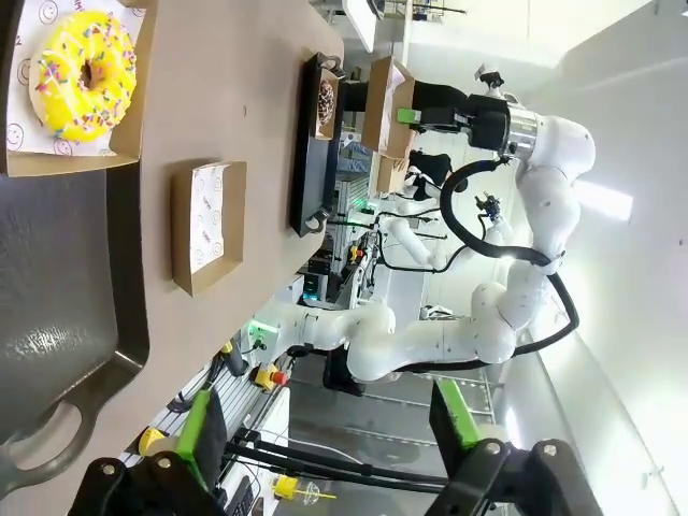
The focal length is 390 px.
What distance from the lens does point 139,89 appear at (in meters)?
0.263

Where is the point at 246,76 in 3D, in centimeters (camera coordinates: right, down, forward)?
(-13.1, -27.2, 50.8)

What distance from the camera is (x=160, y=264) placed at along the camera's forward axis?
39.5 cm

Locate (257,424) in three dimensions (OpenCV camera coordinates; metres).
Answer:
(-0.255, 0.506, 1.157)

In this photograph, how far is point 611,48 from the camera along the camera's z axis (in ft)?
7.455

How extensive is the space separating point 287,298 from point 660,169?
2.542 m

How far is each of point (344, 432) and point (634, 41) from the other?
4.694m

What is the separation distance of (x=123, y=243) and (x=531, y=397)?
3939 mm

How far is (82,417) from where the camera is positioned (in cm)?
26.2

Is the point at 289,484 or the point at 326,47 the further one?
the point at 289,484

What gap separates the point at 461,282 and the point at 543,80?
2574 millimetres

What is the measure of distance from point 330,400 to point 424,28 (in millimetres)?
4383

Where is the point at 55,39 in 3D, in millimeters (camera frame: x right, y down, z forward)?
(-172, -138, 162)

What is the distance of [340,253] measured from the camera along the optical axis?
2599mm

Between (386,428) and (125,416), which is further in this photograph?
(386,428)

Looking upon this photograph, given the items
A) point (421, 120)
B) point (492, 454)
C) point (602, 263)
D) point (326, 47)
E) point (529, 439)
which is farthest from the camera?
point (529, 439)

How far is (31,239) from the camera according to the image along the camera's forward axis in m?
0.216

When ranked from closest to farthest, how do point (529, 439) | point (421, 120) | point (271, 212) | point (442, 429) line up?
point (442, 429)
point (421, 120)
point (271, 212)
point (529, 439)

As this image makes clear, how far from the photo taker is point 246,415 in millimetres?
1137

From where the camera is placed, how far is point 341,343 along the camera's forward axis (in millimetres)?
1070

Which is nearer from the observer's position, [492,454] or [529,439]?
[492,454]

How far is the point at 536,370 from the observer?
3406mm

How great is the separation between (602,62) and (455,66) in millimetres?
1672
